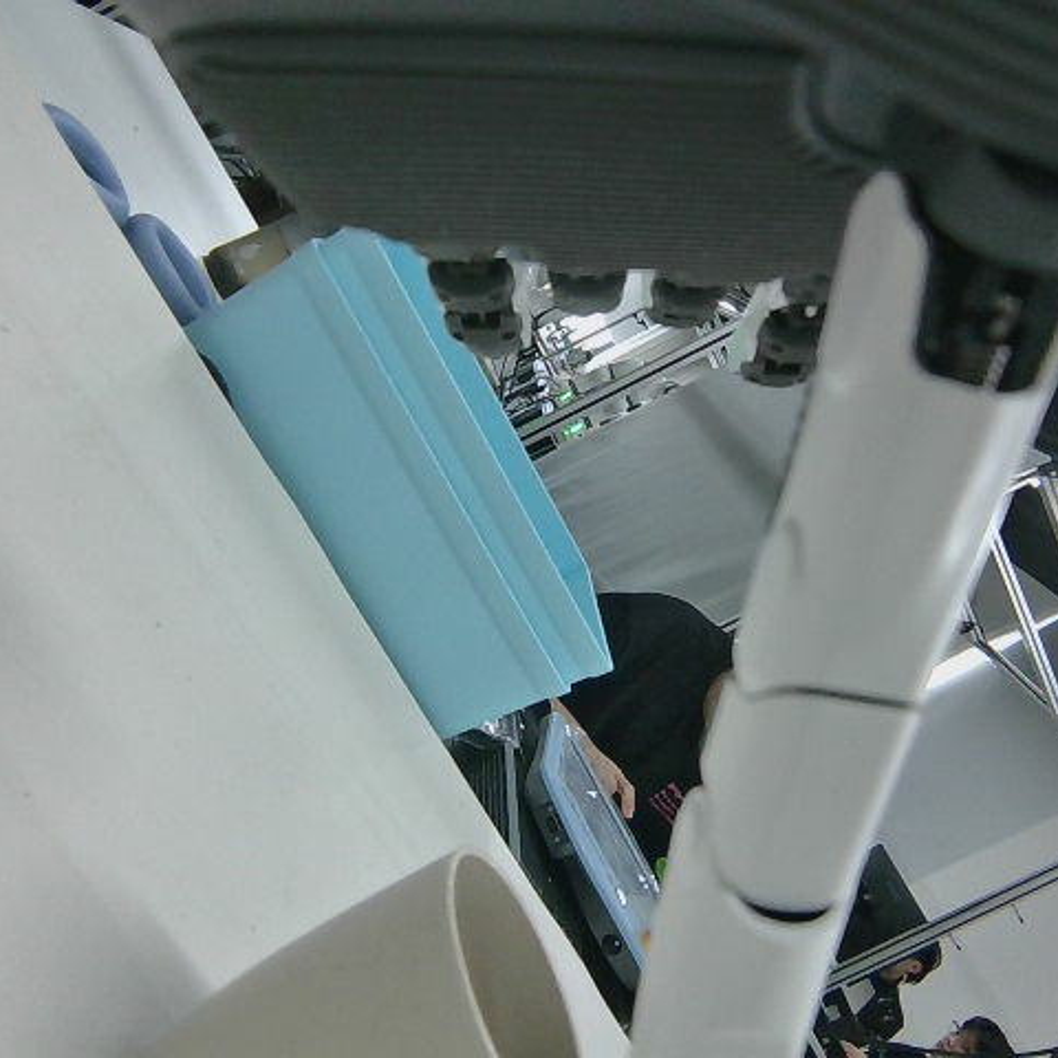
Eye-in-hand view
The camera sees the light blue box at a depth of 0.610m.
